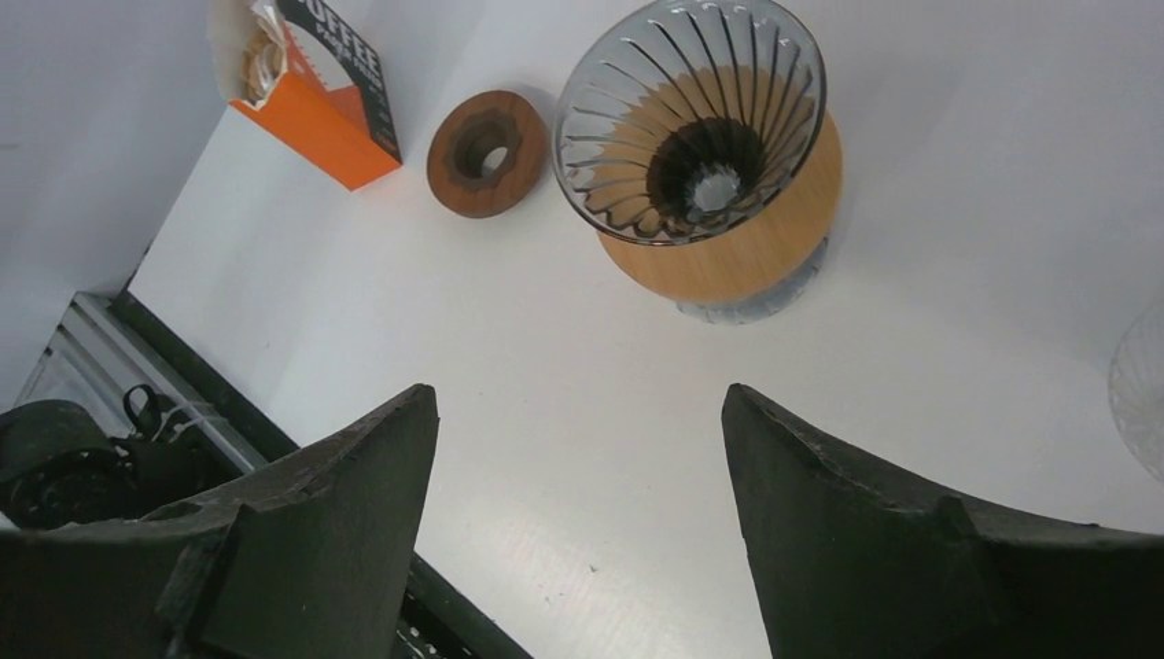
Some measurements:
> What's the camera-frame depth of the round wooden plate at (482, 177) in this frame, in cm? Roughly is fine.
Approximately 44 cm.
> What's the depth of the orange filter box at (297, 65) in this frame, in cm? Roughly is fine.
Approximately 40 cm.
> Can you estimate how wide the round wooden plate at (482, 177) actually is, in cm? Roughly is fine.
Approximately 10 cm.
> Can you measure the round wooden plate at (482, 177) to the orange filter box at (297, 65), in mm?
Approximately 145 mm.
